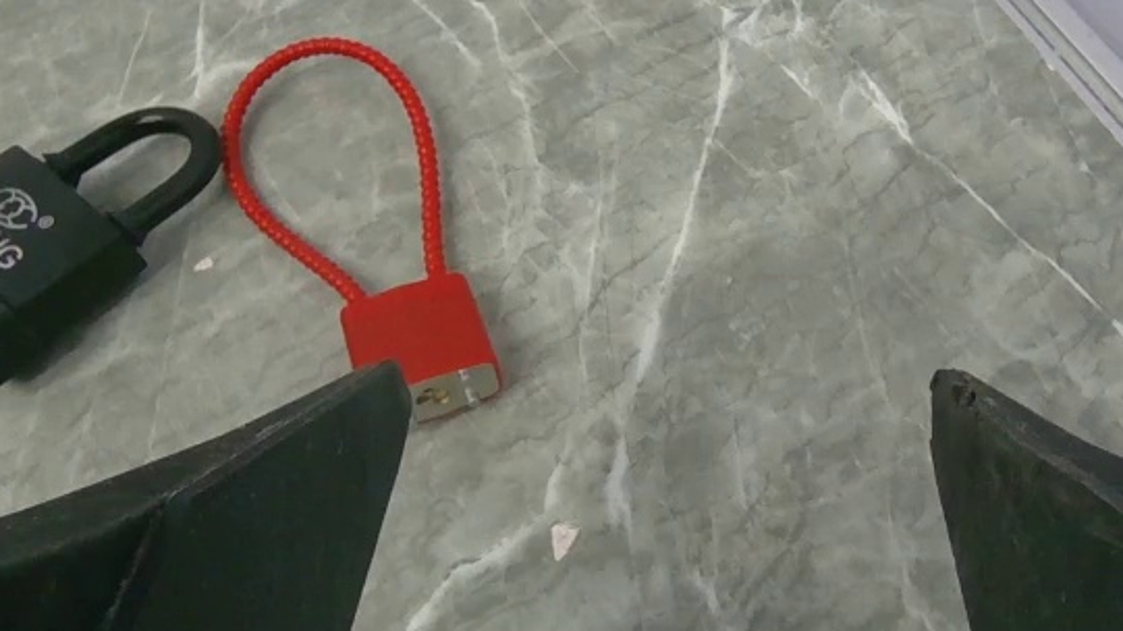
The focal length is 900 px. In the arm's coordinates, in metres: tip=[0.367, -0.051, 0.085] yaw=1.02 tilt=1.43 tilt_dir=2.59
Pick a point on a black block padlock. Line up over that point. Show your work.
Black block padlock: at (3, 260)
Where the gripper would land: (685, 531)
Gap right in the picture ≈ -0.173 m
Gap up in the picture ≈ 0.063 m
Picture right, in the arm's axes = (cos(yaw), sin(yaw)) = (cos(1.02), sin(1.02)) = (0.523, 0.852)
Picture up, in the arm's axes = (-sin(yaw), cos(yaw)) = (-0.852, 0.523)
Move = gap right × picture right + gap up × picture up = -0.173 × (0.523, 0.852) + 0.063 × (-0.852, 0.523) = (-0.144, -0.114) m
Target = tip + move = (0.367, -0.051) + (-0.144, -0.114) = (0.223, -0.165) m
Distance to move = √((-0.144)² + (-0.114)²) = 0.184 m
Lined up before moving (within 0.02 m)? 0.184 ≥ 0.02, so no
